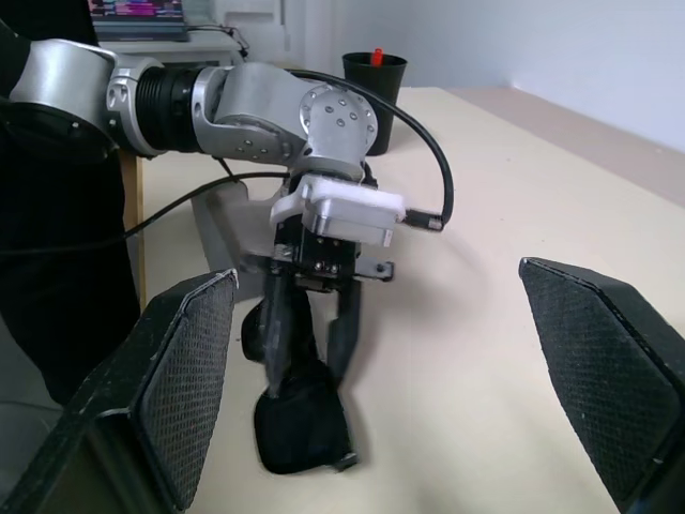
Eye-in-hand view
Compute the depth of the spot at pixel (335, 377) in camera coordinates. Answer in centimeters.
25.0 centimeters, roughly.
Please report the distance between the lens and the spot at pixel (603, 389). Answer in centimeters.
I'd say 7.1 centimeters.
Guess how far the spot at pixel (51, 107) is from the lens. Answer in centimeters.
25.3 centimeters from the camera.
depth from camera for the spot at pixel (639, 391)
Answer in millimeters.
The camera is 63 millimeters from the spot at pixel (639, 391).
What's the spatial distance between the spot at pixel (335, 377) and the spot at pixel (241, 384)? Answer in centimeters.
Looks like 6.1 centimeters.
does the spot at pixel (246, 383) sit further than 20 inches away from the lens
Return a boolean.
False
